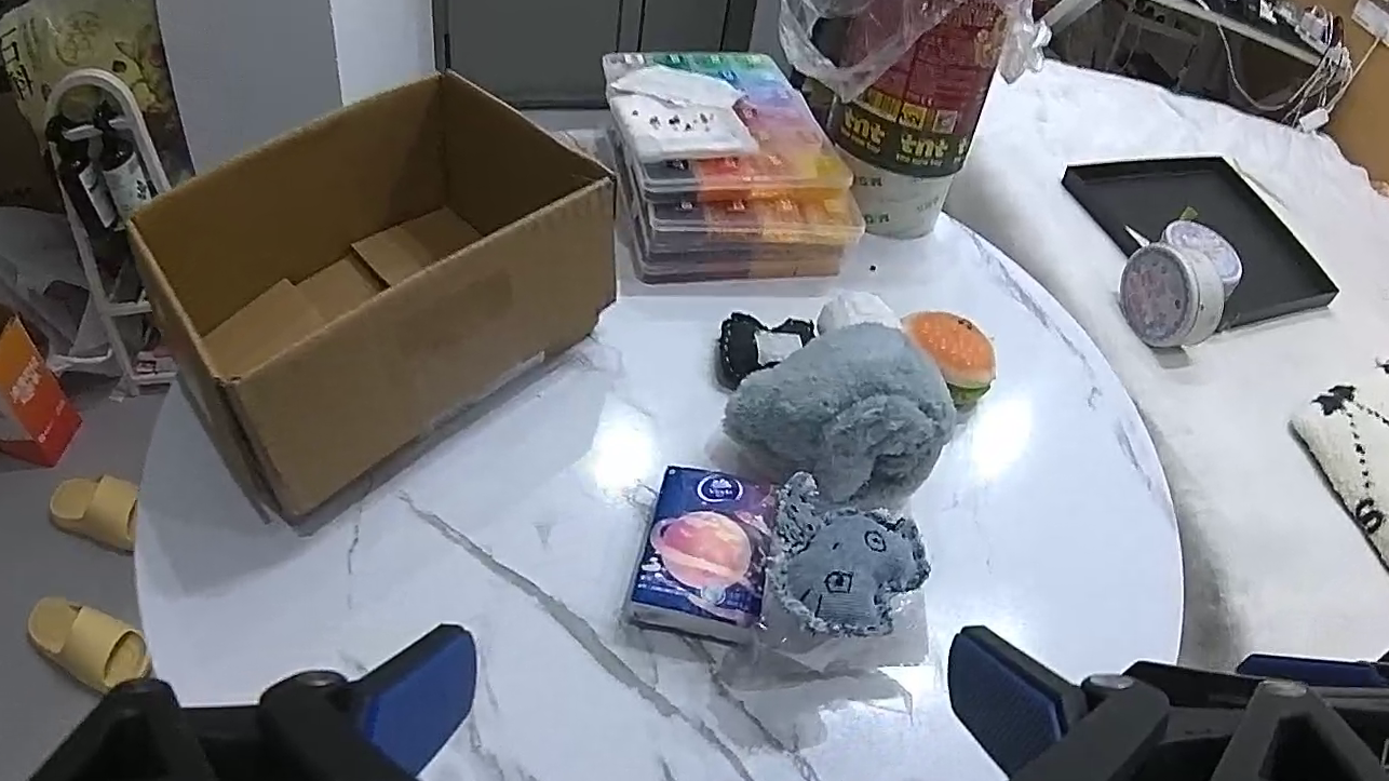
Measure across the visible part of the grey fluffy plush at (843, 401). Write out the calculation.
True size ≈ 8.2 cm
Edge pixels: (782, 362), (935, 461)
Apparent size = √((935 - 782)² + (461 - 362)²) = 182 px
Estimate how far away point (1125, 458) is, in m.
0.429
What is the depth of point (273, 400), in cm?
27.1
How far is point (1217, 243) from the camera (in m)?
0.976
